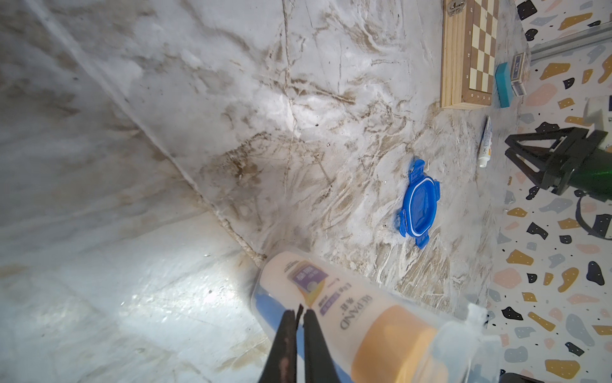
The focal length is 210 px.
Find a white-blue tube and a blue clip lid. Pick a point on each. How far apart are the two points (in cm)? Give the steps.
White-blue tube: at (484, 143), depth ≈ 44.0 cm
Blue clip lid: at (419, 203), depth ≈ 31.9 cm
Difference in the image plane ≈ 22.9 cm
Depth difference = 44.0 − 31.9 = 12.1 cm
Straight-line distance = √(difference in the image plane² + depth difference²) = √(22.9² + 12.1²) = 25.9 cm
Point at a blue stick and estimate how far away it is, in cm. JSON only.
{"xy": [269, 311], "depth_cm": 14.6}
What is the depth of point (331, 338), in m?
0.100
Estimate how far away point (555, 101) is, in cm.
59.6
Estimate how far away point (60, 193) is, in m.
0.108
